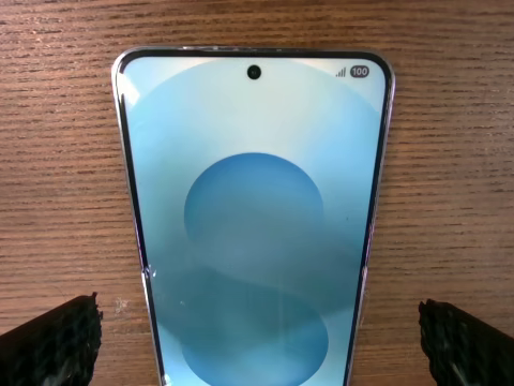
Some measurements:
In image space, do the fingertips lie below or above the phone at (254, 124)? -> below
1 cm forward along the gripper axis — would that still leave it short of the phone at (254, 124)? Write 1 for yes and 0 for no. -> 1
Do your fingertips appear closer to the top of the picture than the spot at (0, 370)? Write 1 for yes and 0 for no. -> 1
